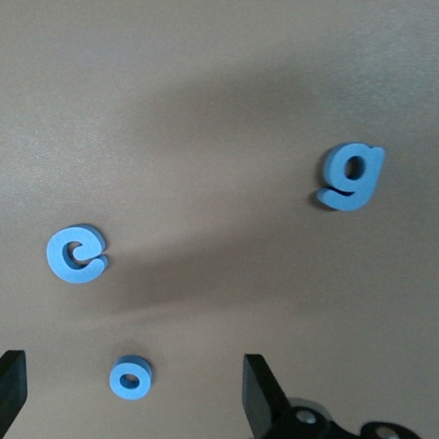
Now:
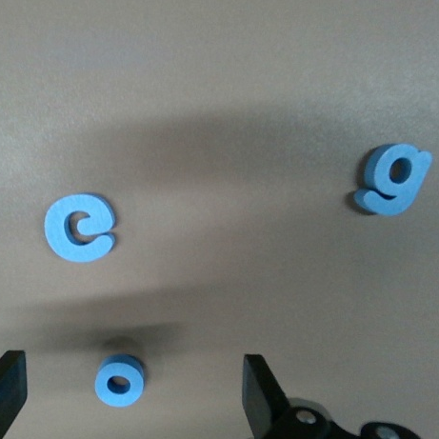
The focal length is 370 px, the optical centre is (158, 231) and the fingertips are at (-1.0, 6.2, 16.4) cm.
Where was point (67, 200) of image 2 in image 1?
[61, 233]
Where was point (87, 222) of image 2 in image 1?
[80, 249]
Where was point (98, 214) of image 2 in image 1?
[89, 242]
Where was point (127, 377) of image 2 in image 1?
[136, 375]
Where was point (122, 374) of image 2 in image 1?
[132, 372]
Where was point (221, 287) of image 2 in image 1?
[207, 291]
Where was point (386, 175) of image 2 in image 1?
[341, 174]
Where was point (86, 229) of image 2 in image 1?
[80, 256]
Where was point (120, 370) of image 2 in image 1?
[130, 369]
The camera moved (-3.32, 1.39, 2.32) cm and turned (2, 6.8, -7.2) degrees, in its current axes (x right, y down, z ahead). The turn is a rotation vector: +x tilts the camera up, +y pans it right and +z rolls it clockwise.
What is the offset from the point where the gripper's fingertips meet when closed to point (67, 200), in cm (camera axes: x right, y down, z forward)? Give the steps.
Same point in image 1: (61, 233)
Lens distortion: small
Corrected for the turn = (61, 233) rotated by (-2, -6.8, 7.2) degrees = (12, 231)
Shift in x = 12 - 67 = -55 px
Pixels from centre = 12 - 158 = -146 px
Depth = (focal length × move right - pixels from centre × move ahead) / shift = (370 × (-3.32) - (-146) × 2.32) / (-55) = (-1228.4 - (-338.72)) / (-55) = -889.68 / (-55) = 16.2 cm
Right of the camera = (x - centre x) × depth / focal length = (67 - 158) × 16.2 / 370 = -4.0 cm
Down from the camera = (y - centre y) × depth / focal length = (200 - 231) × 16.2 / 370 = -1.4 cm
From the fingertips = (right, down, depth) - fingertips = (-4.0, -1.4, 16.2) - (-1.0, 6.2, 16.4) = (-3.0, -7.6, -0.2) cm
Between the fingers? no
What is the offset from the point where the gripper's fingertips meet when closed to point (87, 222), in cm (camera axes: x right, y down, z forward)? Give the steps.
Same point in image 1: (80, 249)
Lens distortion: small
Corrected for the turn = (80, 249) rotated by (-2, -6.8, 7.2) degrees = (30, 250)
Shift in x = 30 - 87 = -57 px
Pixels from centre = 30 - 158 = -128 px
Depth = (focal length × move right - pixels from centre × move ahead) / shift = (370 × (-3.32) - (-128) × 2.32) / (-57) = (-1228.4 - (-296.96)) / (-57) = -931.44 / (-57) = 16.3 cm
Right of the camera = (x - centre x) × depth / focal length = (87 - 158) × 16.3 / 370 = -3.1 cm
Down from the camera = (y - centre y) × depth / focal length = (222 - 231) × 16.3 / 370 = -0.4 cm
From the fingertips = (right, down, depth) - fingertips = (-3.1, -0.4, 16.3) - (-1.0, 6.2, 16.4) = (-2.1, -6.6, -0.1) cm
Between the fingers? no
